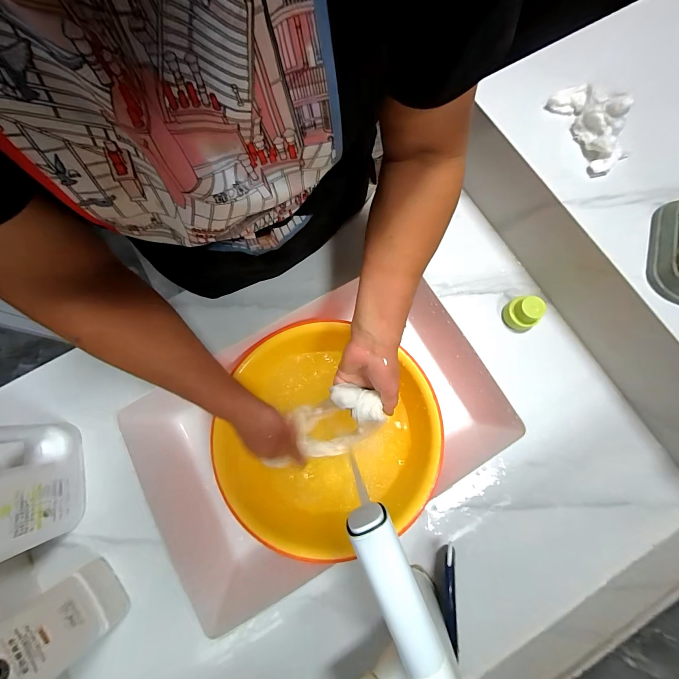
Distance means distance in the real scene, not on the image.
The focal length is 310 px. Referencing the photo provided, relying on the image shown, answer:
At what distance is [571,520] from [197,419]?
2.037 ft

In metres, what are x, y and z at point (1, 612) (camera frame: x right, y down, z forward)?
(-0.396, 0.320, 0.366)

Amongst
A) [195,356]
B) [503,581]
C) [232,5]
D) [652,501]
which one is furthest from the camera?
[503,581]

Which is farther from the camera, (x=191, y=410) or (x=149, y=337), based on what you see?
(x=191, y=410)

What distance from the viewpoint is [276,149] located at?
22.2 cm

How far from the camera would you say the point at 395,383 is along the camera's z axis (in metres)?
0.39

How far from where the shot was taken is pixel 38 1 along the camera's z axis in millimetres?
120

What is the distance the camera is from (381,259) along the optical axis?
1.141 feet

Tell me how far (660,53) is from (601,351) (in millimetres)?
659

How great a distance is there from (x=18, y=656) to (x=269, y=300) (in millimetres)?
437

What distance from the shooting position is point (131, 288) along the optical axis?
0.33 metres

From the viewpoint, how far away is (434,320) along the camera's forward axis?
0.52m

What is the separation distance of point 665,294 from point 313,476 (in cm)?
52.5

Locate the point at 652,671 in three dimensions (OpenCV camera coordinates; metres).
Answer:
(0.314, 0.333, 0.313)

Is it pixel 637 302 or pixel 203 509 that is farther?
pixel 203 509

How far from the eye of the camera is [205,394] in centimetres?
35.2

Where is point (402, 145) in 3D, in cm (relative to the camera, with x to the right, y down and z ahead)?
(6.1, -18.8, 30.2)

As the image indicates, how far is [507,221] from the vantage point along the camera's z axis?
0.48 m

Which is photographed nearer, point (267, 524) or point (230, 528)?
point (267, 524)

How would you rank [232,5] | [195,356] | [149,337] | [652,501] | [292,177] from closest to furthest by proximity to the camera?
[232,5]
[292,177]
[149,337]
[195,356]
[652,501]

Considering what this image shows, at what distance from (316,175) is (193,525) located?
1.650 feet

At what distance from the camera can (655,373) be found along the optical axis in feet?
1.29

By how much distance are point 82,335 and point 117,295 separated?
4.9cm
